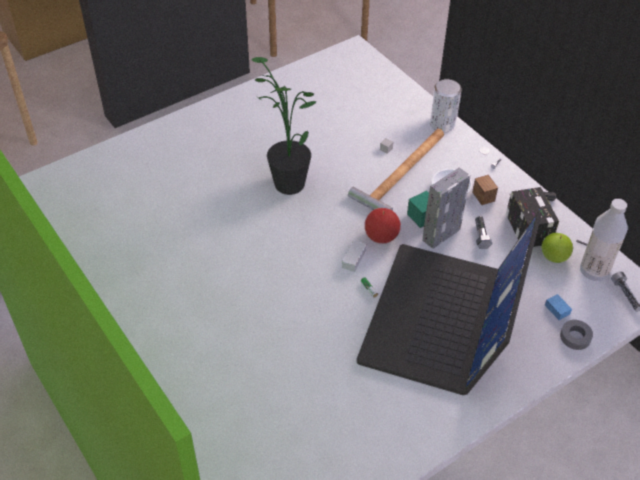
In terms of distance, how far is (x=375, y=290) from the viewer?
1.894 metres

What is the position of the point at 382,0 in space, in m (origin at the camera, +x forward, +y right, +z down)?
(3.851, 0.270, -1.034)

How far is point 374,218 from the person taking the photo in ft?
6.413

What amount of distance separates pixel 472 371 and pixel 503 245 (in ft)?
1.242

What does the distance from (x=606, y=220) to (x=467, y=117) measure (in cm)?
110.3

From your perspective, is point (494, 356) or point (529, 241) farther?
point (529, 241)

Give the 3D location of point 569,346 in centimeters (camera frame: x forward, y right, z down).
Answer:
(181.4, 50.7, 21.7)

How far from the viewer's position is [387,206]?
6.690 feet

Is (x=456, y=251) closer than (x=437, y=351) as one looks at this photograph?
No

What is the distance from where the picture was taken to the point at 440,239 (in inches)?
78.17

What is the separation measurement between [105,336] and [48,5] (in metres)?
2.672

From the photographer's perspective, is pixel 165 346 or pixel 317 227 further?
pixel 317 227

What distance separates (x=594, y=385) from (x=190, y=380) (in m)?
1.333

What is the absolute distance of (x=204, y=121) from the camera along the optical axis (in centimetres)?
226.8

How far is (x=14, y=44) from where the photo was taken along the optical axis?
11.724ft

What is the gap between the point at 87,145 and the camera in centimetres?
322.3

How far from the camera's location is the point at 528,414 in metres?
2.505
